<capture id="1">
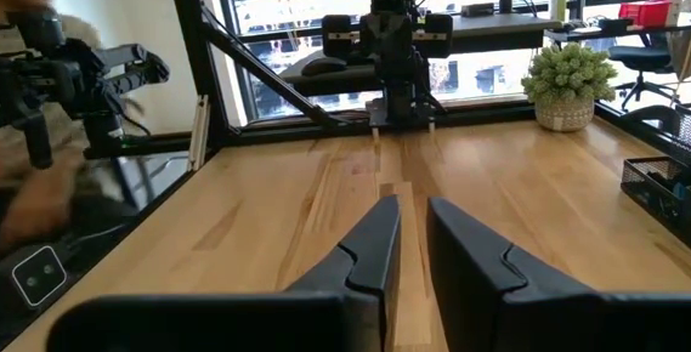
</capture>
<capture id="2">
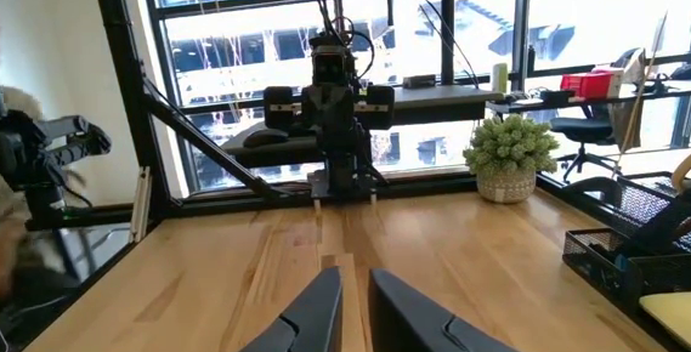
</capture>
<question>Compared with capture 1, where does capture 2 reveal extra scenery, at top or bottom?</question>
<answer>top</answer>
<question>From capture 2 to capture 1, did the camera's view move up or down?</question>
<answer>down</answer>
